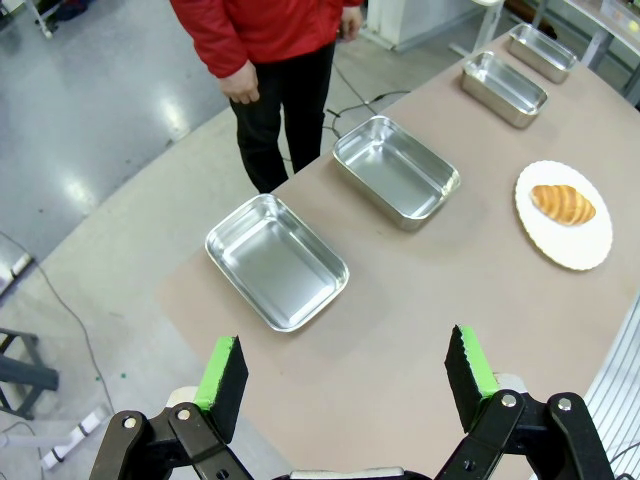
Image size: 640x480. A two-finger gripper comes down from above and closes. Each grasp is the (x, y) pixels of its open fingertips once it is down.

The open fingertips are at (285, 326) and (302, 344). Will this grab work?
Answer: No

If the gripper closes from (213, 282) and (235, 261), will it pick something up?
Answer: Yes

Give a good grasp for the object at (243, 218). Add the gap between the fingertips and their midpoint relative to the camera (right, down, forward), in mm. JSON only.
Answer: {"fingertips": [[236, 301], [251, 287]], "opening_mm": 29, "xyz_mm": [-105, 68, 490]}

